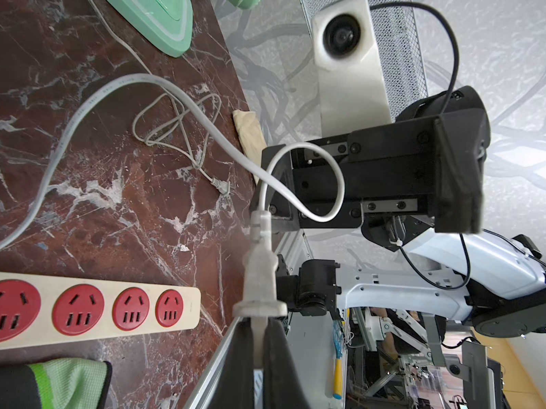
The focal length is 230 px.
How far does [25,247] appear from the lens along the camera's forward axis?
17.8 cm

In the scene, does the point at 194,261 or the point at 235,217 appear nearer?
the point at 194,261

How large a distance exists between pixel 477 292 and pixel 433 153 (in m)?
0.34

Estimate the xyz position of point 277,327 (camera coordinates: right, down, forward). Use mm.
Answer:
(1, 42, 85)

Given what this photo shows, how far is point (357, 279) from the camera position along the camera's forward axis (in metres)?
0.42

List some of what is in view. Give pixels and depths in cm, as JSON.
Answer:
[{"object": "small plug", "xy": [224, 186], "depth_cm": 42.8}, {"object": "white plug", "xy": [260, 279], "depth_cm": 9.0}]

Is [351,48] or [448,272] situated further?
[448,272]

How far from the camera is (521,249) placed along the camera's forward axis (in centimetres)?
32.4

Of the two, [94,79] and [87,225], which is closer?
[87,225]

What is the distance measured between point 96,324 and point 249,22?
71.3cm

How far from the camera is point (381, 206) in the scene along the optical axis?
6.90 inches

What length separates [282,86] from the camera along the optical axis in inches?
25.69

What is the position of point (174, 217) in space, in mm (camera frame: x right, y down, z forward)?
(-143, 17, 322)

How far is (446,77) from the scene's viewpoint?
54.8 centimetres

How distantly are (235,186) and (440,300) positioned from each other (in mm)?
399

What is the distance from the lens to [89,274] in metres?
0.21

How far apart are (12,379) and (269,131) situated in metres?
0.67

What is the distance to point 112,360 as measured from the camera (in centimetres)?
21.8
